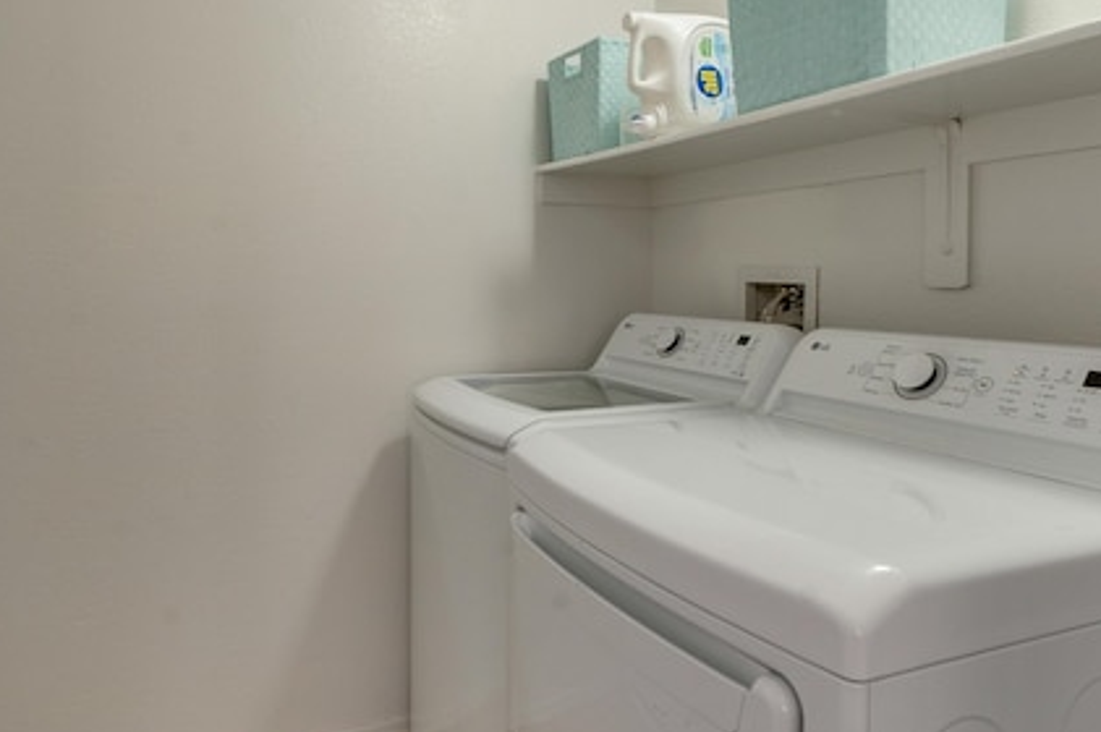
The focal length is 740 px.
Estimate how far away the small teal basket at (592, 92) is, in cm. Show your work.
Edge pixels: (592, 38), (592, 153)
Real span ≈ 28.3 cm
Apparent span = 153 − 38 = 115 px
Distance = focal length × real span ÷ apparent span = 740 × 28.3 ÷ 115 = 182.1 cm
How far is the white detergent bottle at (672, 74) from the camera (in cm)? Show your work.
Edge pixels: (657, 12), (657, 137)
Real span ≈ 27.4 cm
Apparent span = 137 − 12 = 125 px
Distance = focal length × real span ÷ apparent span = 740 × 27.4 ÷ 125 = 162.2 cm
